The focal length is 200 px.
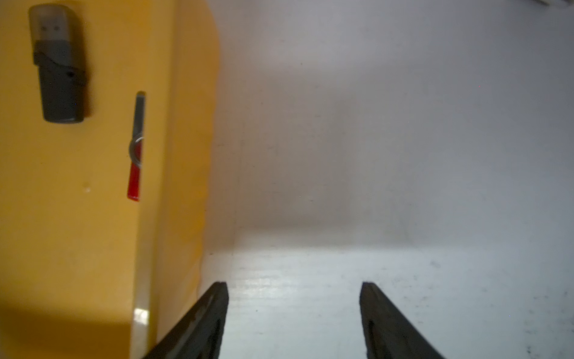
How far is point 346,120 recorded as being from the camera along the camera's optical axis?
0.380 feet

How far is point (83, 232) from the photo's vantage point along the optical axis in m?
0.119

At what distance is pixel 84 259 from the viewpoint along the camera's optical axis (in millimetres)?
121

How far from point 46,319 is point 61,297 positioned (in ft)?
0.059

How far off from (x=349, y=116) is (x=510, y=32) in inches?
3.83

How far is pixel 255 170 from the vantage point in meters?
0.119

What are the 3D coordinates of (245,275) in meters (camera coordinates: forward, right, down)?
(0.126, -0.026, 0.055)

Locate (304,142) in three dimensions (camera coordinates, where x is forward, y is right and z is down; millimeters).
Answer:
(117, 10, -20)

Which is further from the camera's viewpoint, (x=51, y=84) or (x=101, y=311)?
(x=101, y=311)

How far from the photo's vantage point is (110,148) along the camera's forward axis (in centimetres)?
11.3

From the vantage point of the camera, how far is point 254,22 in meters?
0.110

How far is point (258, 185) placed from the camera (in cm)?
11.9

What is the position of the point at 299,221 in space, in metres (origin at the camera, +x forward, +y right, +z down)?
(0.122, 0.008, 0.023)

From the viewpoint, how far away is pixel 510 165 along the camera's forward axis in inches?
4.69

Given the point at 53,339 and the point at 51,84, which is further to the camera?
the point at 53,339

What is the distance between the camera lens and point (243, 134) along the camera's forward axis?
0.116 m

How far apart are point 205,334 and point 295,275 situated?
61mm

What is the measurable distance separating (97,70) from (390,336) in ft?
0.579

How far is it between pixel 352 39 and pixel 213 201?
0.379 ft

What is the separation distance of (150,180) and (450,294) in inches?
6.83
